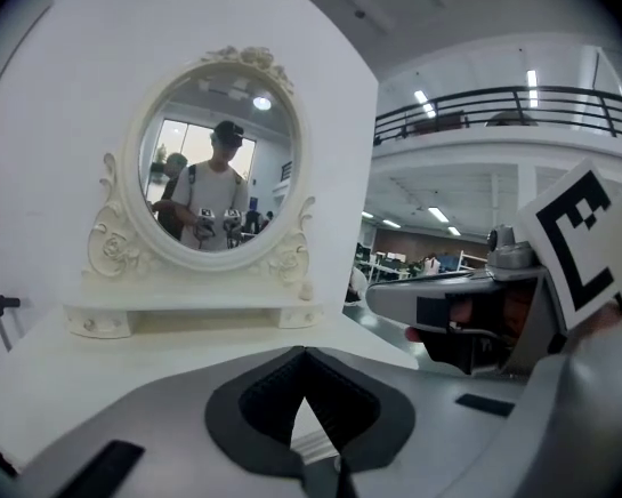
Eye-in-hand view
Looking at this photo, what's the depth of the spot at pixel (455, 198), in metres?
Roughly 3.299 metres.
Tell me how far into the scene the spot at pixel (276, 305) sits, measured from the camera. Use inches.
Roughly 17.1 inches.
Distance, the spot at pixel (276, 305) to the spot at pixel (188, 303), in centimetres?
Roughly 21.7 centimetres.
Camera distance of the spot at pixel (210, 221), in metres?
Roughly 0.444 metres.
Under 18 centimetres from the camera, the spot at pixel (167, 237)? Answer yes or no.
No.
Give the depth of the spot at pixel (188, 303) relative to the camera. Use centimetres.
Roughly 32.2 centimetres.
